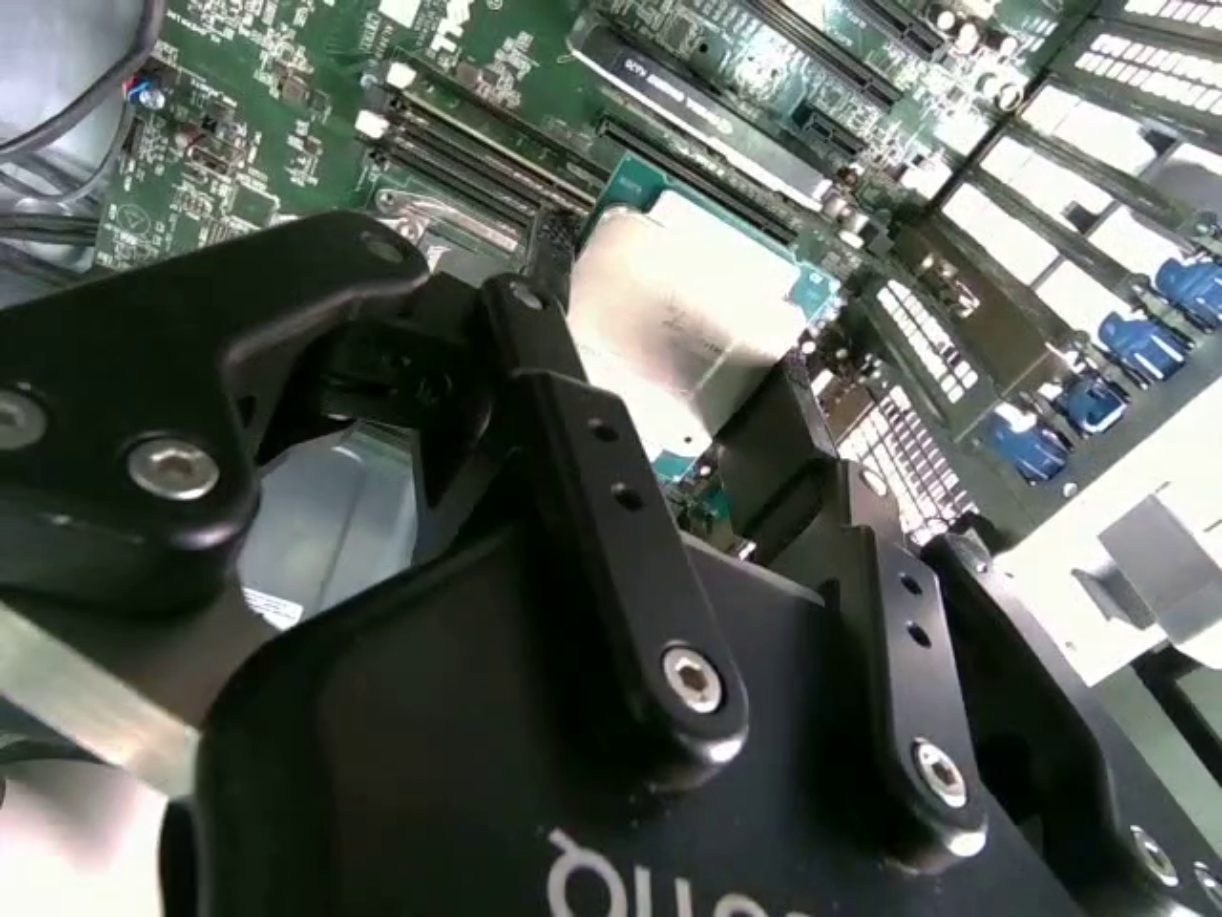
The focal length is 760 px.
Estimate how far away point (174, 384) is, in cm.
7.0
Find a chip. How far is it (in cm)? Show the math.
Position in the image: (692, 325)
Edge pixels: (577, 265), (756, 385)
Span in pixels = √((756 - 577)² + (385 - 265)²) = 216 px
Real span ≈ 4.3 cm
Distance = focal length · real span / span in pixels = 760 · 4.3 / 216 = 15.1 cm
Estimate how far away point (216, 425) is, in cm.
6.9
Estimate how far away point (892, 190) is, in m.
0.301
